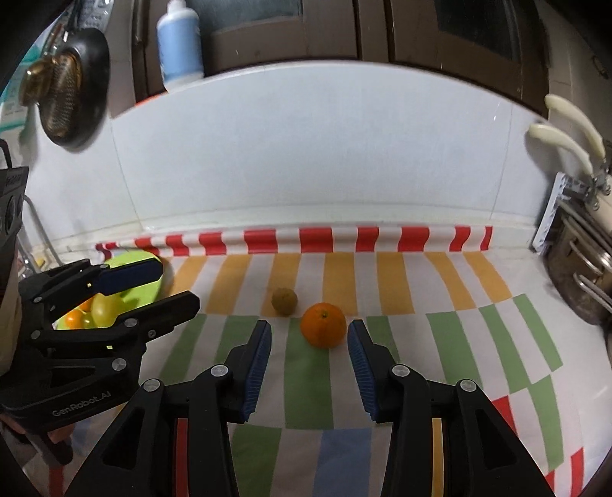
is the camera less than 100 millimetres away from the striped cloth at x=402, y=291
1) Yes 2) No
2
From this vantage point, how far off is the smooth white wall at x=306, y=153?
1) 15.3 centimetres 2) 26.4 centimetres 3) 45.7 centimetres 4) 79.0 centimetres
2
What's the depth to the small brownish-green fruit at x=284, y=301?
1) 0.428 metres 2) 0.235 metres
2
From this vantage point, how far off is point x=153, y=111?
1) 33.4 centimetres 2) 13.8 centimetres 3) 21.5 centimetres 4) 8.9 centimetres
3
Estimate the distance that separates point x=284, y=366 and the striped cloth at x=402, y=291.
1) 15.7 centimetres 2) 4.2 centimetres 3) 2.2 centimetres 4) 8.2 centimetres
1
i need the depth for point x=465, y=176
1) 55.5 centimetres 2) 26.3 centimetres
2
